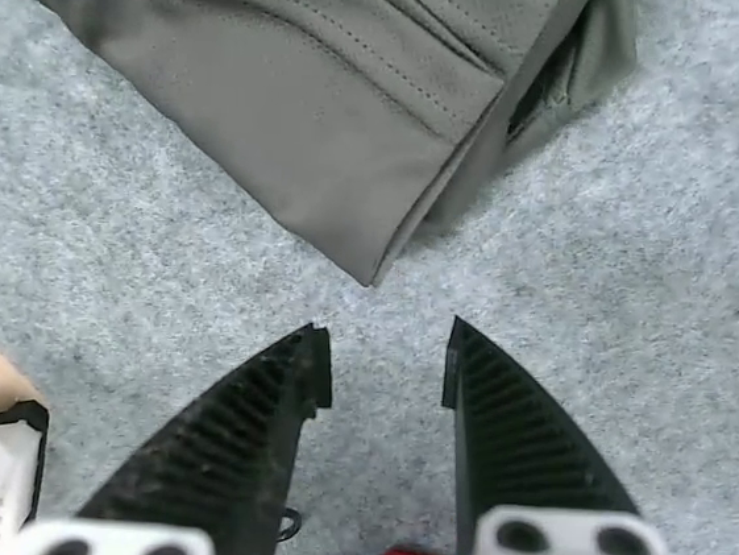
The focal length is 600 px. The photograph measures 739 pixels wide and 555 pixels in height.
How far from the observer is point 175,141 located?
0.181 meters

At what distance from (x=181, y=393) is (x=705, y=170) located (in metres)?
0.192

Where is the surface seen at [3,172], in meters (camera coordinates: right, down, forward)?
(-0.112, -0.032, 0.184)

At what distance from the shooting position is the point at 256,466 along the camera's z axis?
95mm

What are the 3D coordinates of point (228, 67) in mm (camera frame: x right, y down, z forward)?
(-40, -60, 171)

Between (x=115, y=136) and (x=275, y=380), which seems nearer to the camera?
(x=275, y=380)

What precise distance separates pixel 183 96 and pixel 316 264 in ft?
0.216

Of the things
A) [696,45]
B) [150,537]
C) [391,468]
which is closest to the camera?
[150,537]

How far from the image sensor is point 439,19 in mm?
165

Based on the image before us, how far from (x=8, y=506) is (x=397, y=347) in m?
0.142

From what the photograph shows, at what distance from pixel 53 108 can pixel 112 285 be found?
0.194ft

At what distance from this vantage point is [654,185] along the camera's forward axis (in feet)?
0.614

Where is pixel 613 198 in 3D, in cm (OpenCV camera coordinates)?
(7.7, -2.5, 18.9)

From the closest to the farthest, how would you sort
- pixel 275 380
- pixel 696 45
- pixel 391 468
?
pixel 275 380, pixel 696 45, pixel 391 468

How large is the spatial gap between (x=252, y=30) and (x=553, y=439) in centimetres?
13.3

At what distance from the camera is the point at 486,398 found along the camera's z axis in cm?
10.9

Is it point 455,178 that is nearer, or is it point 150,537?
point 150,537

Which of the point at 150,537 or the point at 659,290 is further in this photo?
the point at 659,290

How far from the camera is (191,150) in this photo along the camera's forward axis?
0.182 meters

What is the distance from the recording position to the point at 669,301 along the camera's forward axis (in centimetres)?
20.6

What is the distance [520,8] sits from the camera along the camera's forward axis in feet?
0.532

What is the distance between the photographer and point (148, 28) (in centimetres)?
16.8
